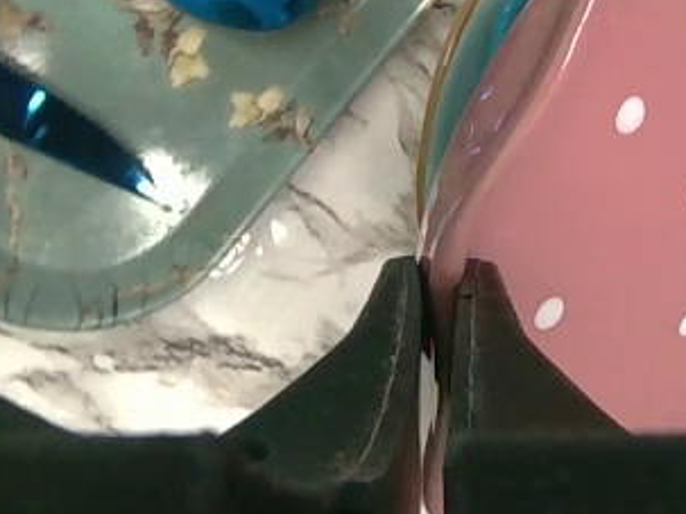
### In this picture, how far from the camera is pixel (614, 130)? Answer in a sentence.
Pixel (614, 130) appears at a camera distance of 15.6 cm.

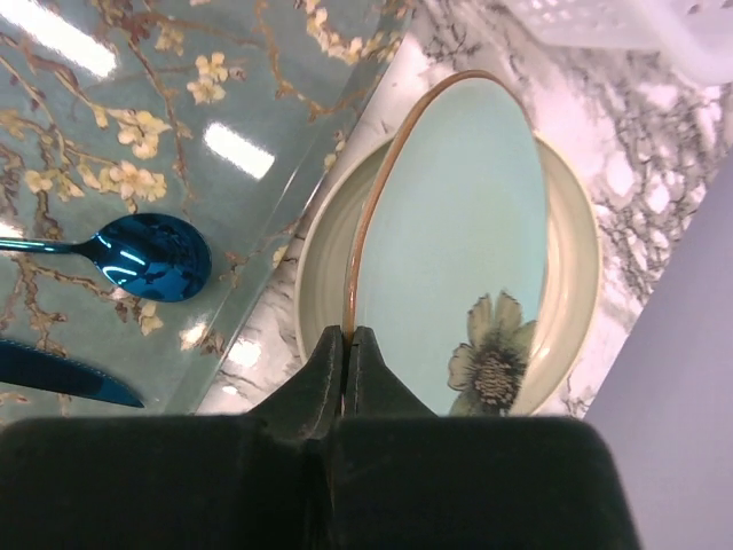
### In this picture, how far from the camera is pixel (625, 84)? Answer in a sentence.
Pixel (625, 84) appears at a camera distance of 30.0 cm.

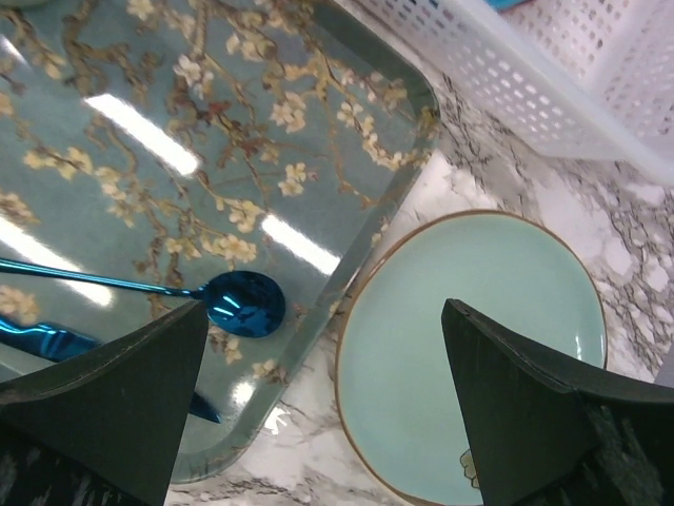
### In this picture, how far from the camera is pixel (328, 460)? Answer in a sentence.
Pixel (328, 460) appears at a camera distance of 27.9 cm.

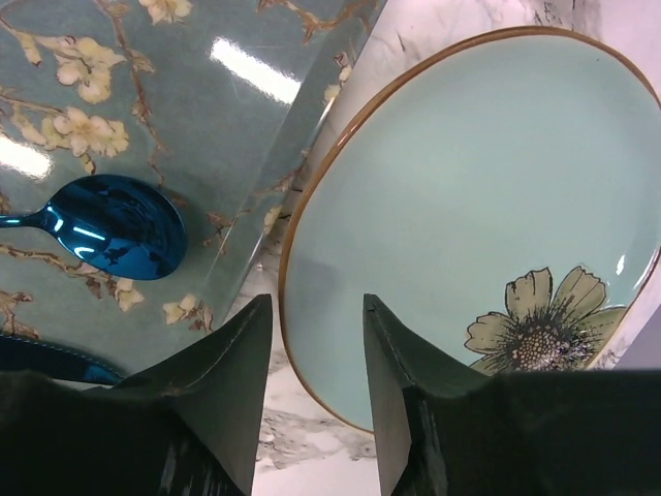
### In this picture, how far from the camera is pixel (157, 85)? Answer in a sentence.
Pixel (157, 85) appears at a camera distance of 14.7 cm.

